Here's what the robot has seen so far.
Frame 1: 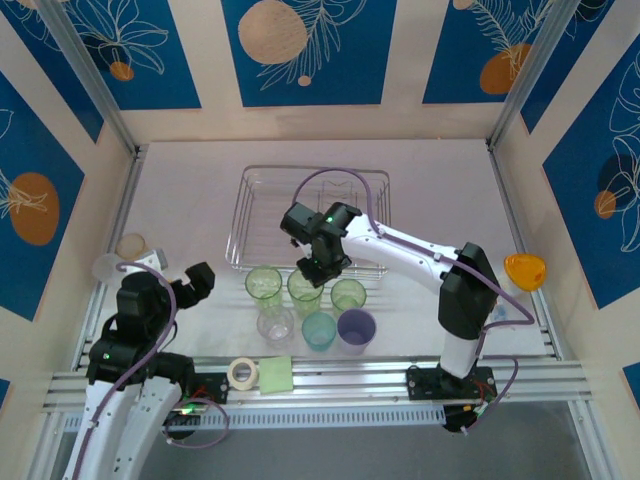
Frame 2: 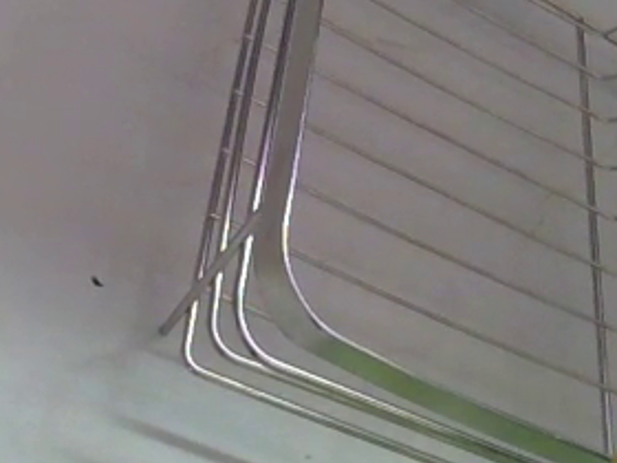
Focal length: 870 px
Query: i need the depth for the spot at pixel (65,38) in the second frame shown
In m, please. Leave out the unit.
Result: 0.335
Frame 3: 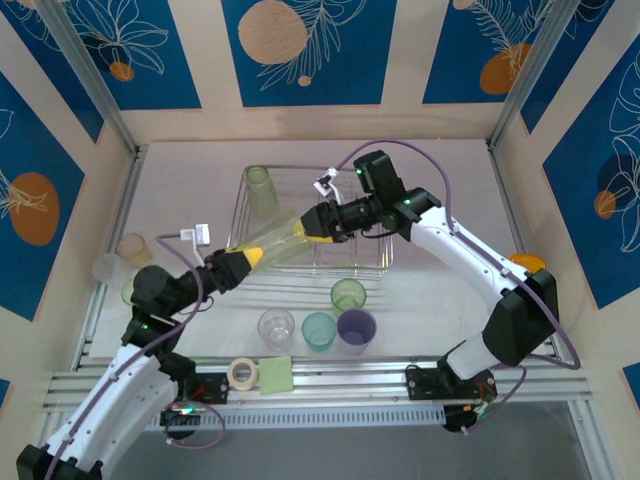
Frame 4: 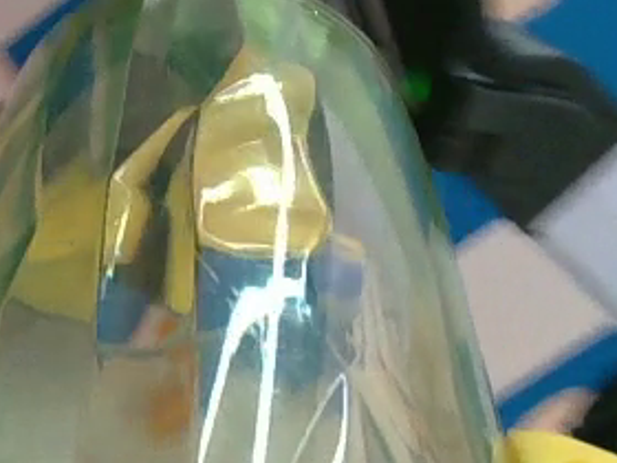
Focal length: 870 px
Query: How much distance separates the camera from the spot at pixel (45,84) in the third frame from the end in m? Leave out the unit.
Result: 0.322
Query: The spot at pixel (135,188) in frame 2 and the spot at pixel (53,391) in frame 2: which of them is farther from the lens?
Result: spot at pixel (135,188) in frame 2
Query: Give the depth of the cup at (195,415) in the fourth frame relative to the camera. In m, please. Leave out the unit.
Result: 0.078
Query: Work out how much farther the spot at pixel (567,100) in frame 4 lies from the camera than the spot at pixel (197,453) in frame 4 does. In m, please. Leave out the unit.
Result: 0.239
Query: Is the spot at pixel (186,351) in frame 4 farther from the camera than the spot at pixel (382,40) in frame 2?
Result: No
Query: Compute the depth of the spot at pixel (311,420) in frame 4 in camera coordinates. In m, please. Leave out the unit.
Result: 0.082
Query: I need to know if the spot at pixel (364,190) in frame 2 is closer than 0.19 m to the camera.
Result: No
